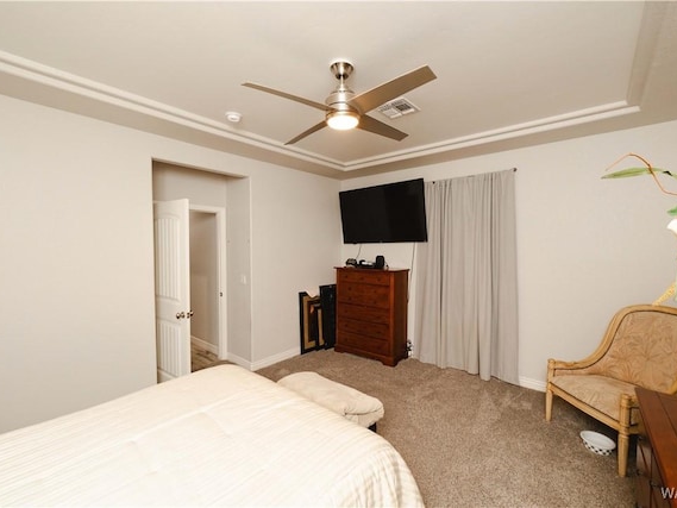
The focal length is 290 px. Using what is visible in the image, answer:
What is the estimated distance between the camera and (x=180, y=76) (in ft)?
6.68

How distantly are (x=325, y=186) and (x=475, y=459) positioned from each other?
3.68 metres

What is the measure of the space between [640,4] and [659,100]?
1151 mm

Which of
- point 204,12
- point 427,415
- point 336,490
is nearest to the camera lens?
point 336,490

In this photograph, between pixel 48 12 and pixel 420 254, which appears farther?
pixel 420 254

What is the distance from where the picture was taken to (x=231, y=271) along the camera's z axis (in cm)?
396

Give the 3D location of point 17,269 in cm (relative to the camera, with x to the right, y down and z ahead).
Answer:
(-231, 11, 220)

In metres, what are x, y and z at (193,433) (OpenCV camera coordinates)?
(-0.63, 0.79, 1.31)

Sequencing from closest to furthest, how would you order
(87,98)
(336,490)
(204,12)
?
1. (336,490)
2. (204,12)
3. (87,98)

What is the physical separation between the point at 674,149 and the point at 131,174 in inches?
185

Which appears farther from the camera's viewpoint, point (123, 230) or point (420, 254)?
point (420, 254)

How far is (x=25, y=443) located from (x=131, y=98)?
2201mm

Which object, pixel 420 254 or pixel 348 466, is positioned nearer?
pixel 348 466

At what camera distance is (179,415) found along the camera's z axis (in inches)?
57.1

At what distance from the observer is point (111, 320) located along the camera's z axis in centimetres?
259

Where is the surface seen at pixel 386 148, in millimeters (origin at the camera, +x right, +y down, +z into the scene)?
(567, -1243, 3436)

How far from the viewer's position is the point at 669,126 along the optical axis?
2411 mm

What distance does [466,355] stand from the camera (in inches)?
135

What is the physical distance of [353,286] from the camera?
13.2 feet

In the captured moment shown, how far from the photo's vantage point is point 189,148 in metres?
3.07

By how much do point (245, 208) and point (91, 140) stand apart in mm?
1538

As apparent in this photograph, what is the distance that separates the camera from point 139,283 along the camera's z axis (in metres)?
2.74

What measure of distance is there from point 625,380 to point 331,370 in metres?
2.70
